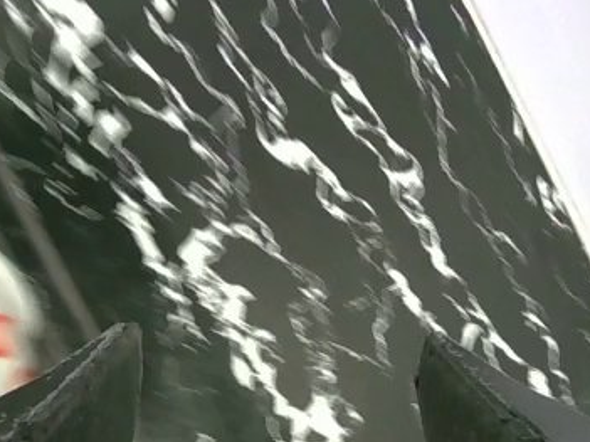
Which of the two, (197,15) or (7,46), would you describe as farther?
(197,15)

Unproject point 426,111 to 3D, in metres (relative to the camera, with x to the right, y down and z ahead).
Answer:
(0.085, -0.070, 0.433)

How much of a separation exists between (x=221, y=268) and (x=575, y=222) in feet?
0.885

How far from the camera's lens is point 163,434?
319 millimetres

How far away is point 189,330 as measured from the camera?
1.100ft

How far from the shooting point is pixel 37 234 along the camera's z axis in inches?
12.33

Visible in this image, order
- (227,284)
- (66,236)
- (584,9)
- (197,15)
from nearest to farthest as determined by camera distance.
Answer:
1. (66,236)
2. (227,284)
3. (197,15)
4. (584,9)

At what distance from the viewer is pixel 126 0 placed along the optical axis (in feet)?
1.175

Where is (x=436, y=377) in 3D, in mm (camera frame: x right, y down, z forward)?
(28, 31, 131)

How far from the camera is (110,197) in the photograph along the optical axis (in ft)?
1.090

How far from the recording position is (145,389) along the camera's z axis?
320 millimetres

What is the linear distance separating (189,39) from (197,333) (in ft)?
0.531

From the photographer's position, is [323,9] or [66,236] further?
[323,9]

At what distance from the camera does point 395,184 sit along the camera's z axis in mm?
410

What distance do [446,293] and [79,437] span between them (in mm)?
333

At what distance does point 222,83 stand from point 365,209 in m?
0.111

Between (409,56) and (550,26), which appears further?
(550,26)

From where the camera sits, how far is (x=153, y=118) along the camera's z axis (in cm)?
35.1

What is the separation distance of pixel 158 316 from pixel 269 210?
8.6cm

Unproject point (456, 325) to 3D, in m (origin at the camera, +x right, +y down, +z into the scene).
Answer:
(0.100, 0.065, 0.409)

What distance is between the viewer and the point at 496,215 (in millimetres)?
441

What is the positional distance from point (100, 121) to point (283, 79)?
0.364ft

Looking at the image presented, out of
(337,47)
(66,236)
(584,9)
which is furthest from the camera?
(584,9)
